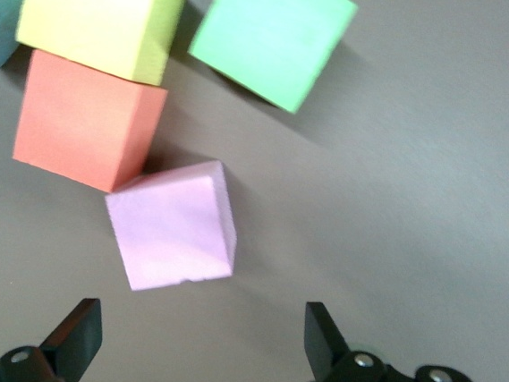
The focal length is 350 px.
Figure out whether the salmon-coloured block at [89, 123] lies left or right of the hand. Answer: Confirmed: left.
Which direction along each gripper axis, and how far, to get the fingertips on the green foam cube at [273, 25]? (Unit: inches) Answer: Go 1.3 inches right, 5.5 inches up and 0.6 inches forward.
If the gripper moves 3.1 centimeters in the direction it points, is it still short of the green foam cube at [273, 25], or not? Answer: no
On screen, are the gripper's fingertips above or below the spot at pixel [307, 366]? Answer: In the image, the gripper's fingertips are above the spot at pixel [307, 366].
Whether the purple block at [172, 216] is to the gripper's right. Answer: no
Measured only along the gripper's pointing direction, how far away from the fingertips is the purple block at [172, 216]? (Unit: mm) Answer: Estimated 33 millimeters.
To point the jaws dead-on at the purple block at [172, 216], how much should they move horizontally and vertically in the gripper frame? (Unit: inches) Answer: The alignment correction needed for the purple block at [172, 216] in gripper coordinates is 0.8 inches left and 1.7 inches up.
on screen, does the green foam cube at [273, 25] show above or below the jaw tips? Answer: The green foam cube at [273, 25] appears above the jaw tips in the frame.
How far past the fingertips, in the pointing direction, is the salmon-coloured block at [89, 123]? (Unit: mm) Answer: About 30 millimeters along the axis.
